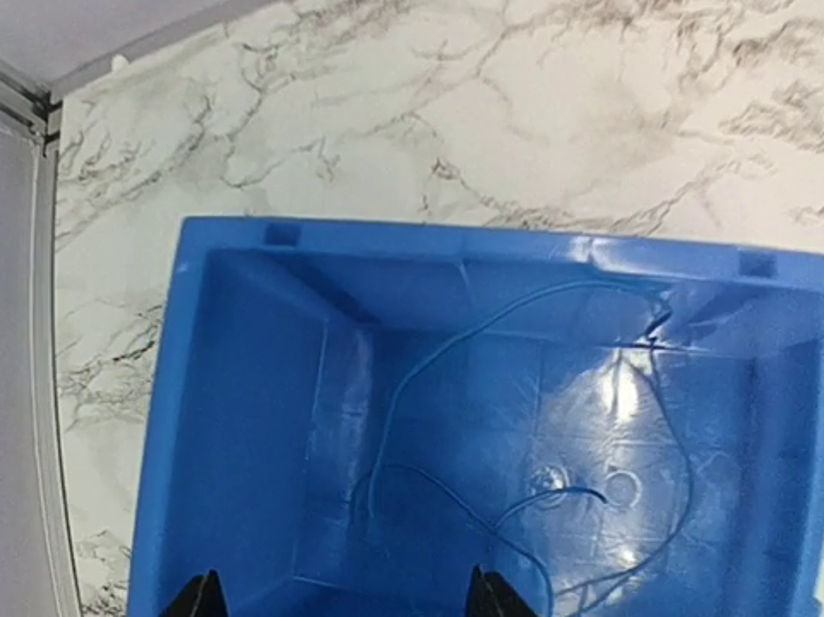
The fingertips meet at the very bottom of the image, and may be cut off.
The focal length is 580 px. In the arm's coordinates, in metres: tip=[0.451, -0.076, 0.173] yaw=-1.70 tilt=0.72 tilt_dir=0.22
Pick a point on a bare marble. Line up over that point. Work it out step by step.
Bare marble: at (655, 76)
Going straight down, the gripper lands at: (451, 504)
Offset right in the picture ≈ 0.123 m
Offset up in the picture ≈ 0.201 m
Picture right, in the arm's axes = (cos(yaw), sin(yaw)) = (cos(-1.70), sin(-1.70)) = (-0.129, -0.992)
Picture up, in the arm's axes = (-sin(yaw), cos(yaw)) = (0.992, -0.129)
Move = offset right × picture right + offset up × picture up = 0.123 × (-0.129, -0.992) + 0.201 × (0.992, -0.129) = (0.184, -0.148) m
New position = tip + move = (0.451, -0.076) + (0.184, -0.148) = (0.635, -0.224) m
Distance to move = √(0.184² + (-0.148)²) = 0.236 m
Already lined up (within 0.02 m)? 0.236 ≥ 0.02, so no
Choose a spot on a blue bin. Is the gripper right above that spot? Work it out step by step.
Blue bin: at (394, 410)
Going straight down, the gripper lands at: (451, 504)
Offset right in the picture ≈ -0.025 m
Offset up in the picture ≈ 0.044 m
Picture right, in the arm's axes = (cos(yaw), sin(yaw)) = (cos(-1.70), sin(-1.70)) = (-0.129, -0.992)
Picture up, in the arm's axes = (-sin(yaw), cos(yaw)) = (0.992, -0.129)
Move = offset right × picture right + offset up × picture up = -0.025 × (-0.129, -0.992) + 0.044 × (0.992, -0.129) = (0.047, 0.019) m
New position = tip + move = (0.451, -0.076) + (0.047, 0.019) = (0.498, -0.057) m
Distance to move = √(0.047² + 0.019²) = 0.051 m
Lined up (within 0.02 m)? 0.051 ≥ 0.02, so no
